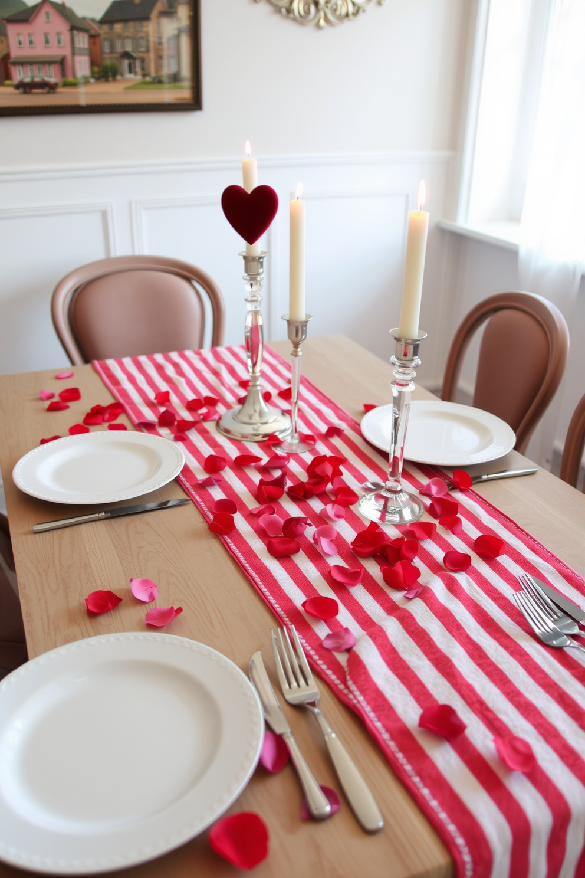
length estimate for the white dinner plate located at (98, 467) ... 0.2 m.
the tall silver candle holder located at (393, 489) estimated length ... 0.2 m.
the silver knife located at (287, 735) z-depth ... 1.0 m.
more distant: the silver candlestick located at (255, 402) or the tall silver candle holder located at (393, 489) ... The silver candlestick.
